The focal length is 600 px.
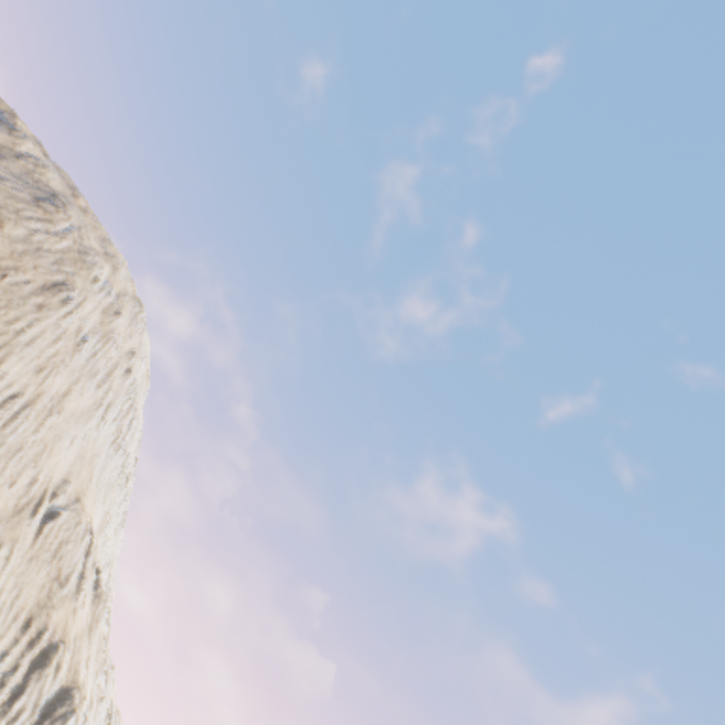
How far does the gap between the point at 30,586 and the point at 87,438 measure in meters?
20.9

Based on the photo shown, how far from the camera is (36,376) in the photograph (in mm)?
51900

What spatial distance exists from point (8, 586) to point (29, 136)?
5786 centimetres

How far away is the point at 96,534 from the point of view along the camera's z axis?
207ft

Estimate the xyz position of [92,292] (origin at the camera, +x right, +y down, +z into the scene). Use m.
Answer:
(-30.62, -7.42, 67.58)

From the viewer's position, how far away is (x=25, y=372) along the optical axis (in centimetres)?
5042

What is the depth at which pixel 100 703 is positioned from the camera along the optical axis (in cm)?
5188

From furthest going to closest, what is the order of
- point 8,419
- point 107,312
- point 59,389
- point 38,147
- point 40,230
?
point 38,147 > point 107,312 > point 40,230 > point 59,389 > point 8,419

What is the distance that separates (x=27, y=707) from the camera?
123 ft

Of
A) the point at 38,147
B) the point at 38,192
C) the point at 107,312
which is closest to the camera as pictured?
the point at 38,192

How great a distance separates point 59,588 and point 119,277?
44.0 metres

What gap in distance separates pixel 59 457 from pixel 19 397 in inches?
332

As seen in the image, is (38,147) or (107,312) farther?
(38,147)

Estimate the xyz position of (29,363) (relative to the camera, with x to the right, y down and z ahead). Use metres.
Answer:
(-28.64, 0.31, 51.28)

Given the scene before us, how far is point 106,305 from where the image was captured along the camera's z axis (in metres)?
70.8

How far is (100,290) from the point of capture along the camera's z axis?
69.7 meters

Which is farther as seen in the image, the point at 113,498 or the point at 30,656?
the point at 113,498

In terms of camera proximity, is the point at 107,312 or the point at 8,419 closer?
the point at 8,419

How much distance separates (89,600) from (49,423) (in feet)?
52.0

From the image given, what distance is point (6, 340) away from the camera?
160 ft

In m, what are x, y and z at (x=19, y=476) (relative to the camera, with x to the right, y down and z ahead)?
(-27.05, 8.93, 46.69)

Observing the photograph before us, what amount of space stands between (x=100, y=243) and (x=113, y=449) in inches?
1057

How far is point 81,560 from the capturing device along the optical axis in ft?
173
